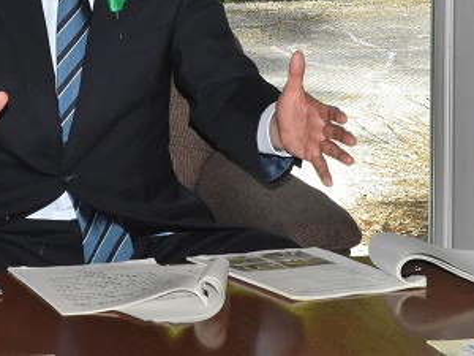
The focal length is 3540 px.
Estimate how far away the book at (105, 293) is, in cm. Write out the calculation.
Opposite edges: (14, 278), (229, 268)
Real size ~ 28.8 cm
Size in pixels = sqrt((229 - 14)**2 + (278 - 268)**2) = 215 px
Distance = focal length * real size / size in pixels = 3540 * 28.8 / 215 = 474.2 cm
